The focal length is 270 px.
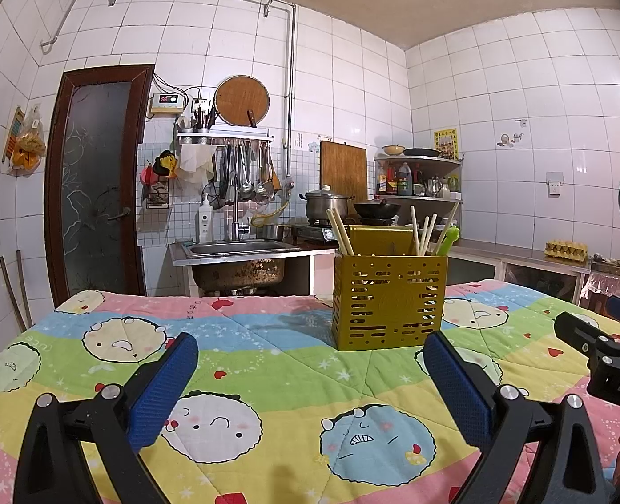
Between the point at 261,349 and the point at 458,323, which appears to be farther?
the point at 458,323

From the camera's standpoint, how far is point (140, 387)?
0.06 meters

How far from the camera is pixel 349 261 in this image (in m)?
0.34

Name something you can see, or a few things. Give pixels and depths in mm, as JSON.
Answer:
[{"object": "green utensil", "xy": [448, 241], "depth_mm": 342}]

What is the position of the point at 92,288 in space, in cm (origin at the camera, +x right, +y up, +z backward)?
(-129.8, -20.7, -125.5)

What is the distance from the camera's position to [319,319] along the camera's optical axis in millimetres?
437

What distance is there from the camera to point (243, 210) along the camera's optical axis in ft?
5.32

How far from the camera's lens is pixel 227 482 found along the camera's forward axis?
0.446 feet

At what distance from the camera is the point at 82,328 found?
1.011 ft

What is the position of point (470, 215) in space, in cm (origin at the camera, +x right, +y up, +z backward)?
(132.0, 30.6, -197.3)

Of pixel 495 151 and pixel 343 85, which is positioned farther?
pixel 343 85

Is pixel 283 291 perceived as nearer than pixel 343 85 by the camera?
Yes

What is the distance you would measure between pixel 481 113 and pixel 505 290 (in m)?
1.96

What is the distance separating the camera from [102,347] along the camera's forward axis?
0.28 metres

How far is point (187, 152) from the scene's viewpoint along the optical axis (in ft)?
4.22

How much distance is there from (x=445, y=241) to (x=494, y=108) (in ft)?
7.01

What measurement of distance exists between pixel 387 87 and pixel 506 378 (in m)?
2.61

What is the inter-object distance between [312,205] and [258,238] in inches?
15.93
